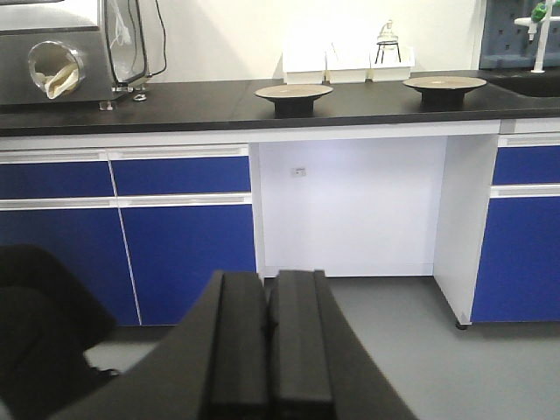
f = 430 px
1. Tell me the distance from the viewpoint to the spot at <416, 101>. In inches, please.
It's 49.0 inches away.
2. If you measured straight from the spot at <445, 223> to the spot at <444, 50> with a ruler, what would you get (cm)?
Around 71.8 centimeters.
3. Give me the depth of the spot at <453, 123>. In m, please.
Roughly 1.127 meters from the viewpoint.
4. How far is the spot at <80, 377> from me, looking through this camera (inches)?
The spot at <80, 377> sits about 36.5 inches away.
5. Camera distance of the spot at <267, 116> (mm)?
Its depth is about 1168 millimeters.
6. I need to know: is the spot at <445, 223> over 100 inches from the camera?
no
